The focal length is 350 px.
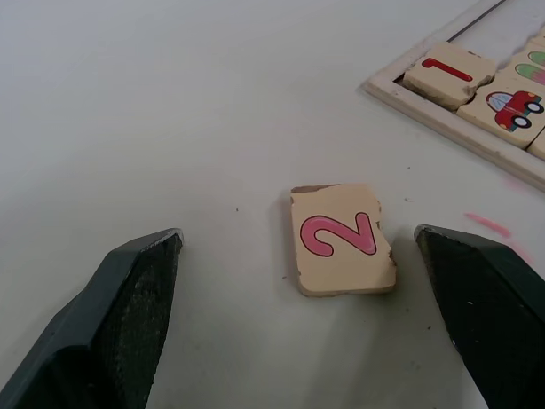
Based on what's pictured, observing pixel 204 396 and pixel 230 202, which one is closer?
pixel 204 396

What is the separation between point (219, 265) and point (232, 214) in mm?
17

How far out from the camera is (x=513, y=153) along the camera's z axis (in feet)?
0.41

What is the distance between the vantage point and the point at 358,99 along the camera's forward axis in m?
0.14

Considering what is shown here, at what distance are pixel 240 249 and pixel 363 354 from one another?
0.04 metres

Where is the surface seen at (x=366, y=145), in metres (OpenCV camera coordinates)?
(0.034, -0.022, 0.129)

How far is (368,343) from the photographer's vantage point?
0.09m

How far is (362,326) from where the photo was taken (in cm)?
9.1

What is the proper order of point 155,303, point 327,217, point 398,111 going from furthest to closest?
1. point 398,111
2. point 327,217
3. point 155,303

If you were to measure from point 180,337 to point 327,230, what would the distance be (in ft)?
0.16

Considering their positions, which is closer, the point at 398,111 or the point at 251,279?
the point at 251,279

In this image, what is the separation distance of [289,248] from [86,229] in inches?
2.40

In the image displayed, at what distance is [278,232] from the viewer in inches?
4.16

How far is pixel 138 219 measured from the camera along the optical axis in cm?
10.6

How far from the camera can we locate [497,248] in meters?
0.07

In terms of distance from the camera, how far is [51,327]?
0.192 ft

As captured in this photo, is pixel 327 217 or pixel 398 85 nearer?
pixel 327 217

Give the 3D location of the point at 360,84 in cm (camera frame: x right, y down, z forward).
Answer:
(3.7, -5.1, 14.9)

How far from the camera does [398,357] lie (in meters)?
0.09

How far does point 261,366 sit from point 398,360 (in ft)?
0.11

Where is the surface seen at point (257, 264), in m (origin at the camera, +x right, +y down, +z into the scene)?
(-0.004, 0.017, 0.100)

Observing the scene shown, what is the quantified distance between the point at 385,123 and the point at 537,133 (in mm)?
55

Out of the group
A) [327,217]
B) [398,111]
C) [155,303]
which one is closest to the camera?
[155,303]
